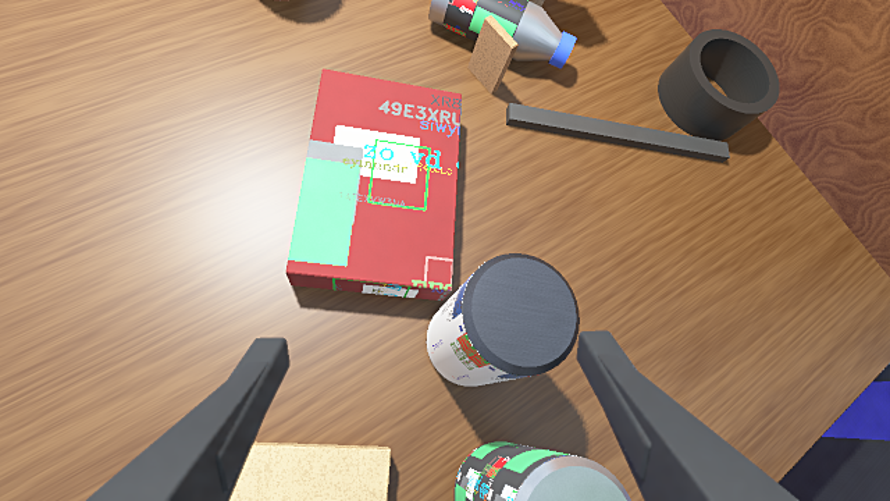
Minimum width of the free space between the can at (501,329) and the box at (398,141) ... 0.4 centimeters
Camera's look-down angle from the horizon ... 68°
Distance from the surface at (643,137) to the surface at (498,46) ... 16.8 centimeters
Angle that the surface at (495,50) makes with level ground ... 90°
